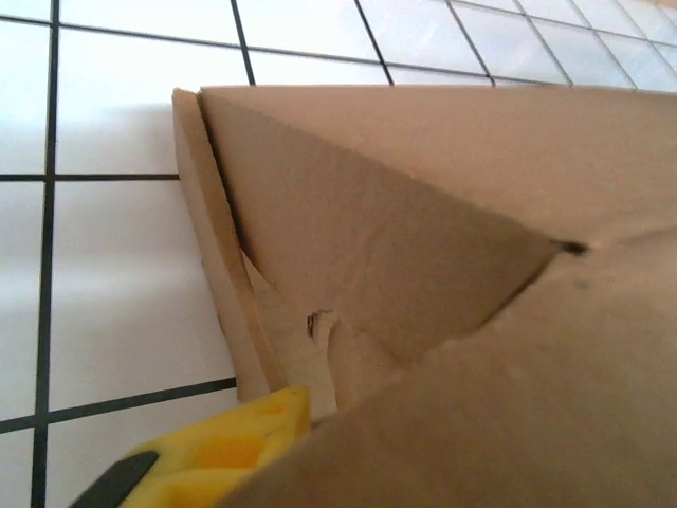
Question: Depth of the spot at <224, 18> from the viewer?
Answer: The spot at <224, 18> sits about 265mm away.

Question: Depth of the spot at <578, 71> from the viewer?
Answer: The spot at <578, 71> sits about 394mm away.

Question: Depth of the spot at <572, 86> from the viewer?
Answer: The spot at <572, 86> sits about 376mm away.

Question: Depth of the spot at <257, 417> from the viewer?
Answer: The spot at <257, 417> sits about 76mm away.

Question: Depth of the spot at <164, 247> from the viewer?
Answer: The spot at <164, 247> sits about 180mm away.

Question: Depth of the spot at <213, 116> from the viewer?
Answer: The spot at <213, 116> sits about 156mm away.

